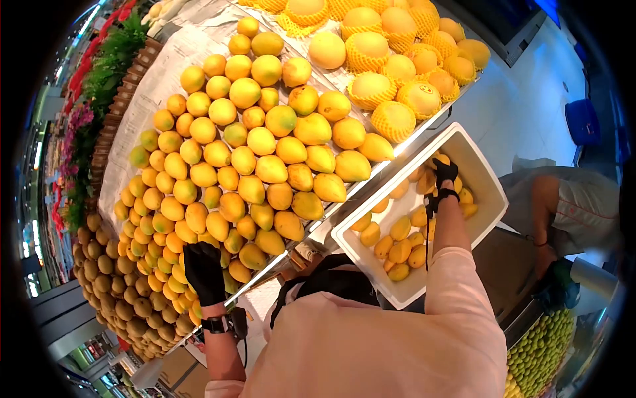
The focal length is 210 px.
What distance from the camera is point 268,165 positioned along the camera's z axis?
0.413 metres

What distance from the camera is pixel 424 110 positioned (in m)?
0.384

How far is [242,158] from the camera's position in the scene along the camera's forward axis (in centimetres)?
40.7

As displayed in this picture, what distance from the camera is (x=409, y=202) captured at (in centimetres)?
78.5

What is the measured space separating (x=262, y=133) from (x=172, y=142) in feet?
0.810

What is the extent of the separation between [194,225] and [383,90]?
55.5cm

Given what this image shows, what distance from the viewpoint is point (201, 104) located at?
356 mm

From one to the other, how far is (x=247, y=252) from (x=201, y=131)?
1.055 ft

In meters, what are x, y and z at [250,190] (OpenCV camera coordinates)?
(-0.170, -0.041, 0.436)

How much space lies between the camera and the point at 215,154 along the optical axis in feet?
1.324

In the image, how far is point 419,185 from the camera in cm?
73.8

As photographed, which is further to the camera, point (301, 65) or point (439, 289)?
point (301, 65)

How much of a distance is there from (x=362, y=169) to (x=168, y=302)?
87.5 cm

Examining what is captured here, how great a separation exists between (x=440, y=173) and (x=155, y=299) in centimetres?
115.5

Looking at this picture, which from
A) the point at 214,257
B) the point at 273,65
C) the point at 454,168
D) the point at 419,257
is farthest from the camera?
the point at 419,257

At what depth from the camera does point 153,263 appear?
0.502m

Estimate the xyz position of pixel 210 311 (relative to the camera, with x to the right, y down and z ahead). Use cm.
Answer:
(-24.2, 21.5, 33.7)

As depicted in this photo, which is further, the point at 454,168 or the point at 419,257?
the point at 419,257

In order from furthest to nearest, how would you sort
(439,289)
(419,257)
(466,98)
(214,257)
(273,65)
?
(466,98) > (419,257) > (214,257) > (273,65) > (439,289)

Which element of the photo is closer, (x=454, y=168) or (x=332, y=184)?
(x=332, y=184)

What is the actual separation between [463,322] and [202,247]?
0.451 meters

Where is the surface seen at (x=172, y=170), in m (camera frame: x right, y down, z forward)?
(-0.397, -0.099, 0.414)

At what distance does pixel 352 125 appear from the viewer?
38.7 cm
